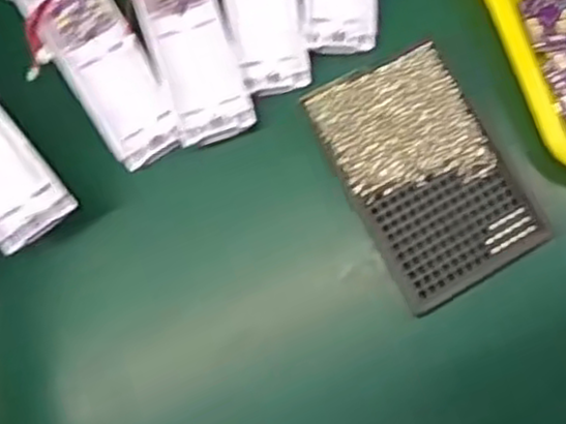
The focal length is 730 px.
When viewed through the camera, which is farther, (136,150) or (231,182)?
(231,182)

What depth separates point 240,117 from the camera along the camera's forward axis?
424 mm

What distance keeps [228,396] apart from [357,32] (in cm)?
26.3

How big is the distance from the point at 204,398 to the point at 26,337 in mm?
119

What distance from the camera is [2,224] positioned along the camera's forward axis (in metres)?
0.41

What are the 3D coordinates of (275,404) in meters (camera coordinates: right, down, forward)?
(-0.002, 0.132, 0.537)

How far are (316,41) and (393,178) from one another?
95 millimetres

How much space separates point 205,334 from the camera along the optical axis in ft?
1.72

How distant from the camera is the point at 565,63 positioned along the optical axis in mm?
404

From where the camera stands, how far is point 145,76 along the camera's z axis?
43.5 centimetres

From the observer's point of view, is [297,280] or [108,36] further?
[297,280]

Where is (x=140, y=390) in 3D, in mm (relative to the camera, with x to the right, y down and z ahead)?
(-89, 113, 514)

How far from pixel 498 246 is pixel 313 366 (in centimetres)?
19.1

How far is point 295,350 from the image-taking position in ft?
1.77

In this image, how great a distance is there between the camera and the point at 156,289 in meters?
0.52

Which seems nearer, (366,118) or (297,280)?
(366,118)

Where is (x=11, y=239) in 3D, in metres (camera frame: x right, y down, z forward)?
(-0.137, 0.012, 0.410)

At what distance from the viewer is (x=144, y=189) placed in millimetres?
504

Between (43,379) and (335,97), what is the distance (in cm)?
25.0

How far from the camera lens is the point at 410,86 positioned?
0.41 meters

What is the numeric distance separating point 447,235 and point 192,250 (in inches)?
7.44
